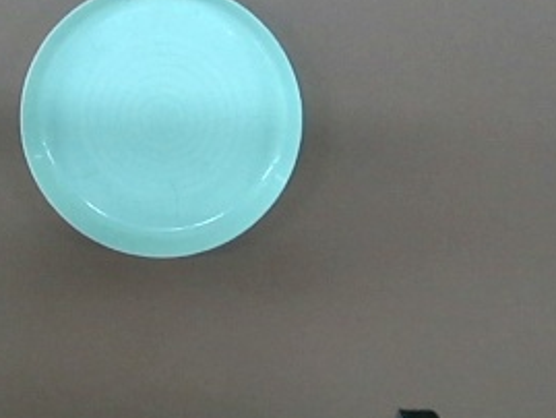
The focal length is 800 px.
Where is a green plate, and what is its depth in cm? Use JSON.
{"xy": [160, 98], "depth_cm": 53.6}
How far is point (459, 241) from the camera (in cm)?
56.4
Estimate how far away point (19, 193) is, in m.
0.55
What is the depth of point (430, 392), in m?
0.58
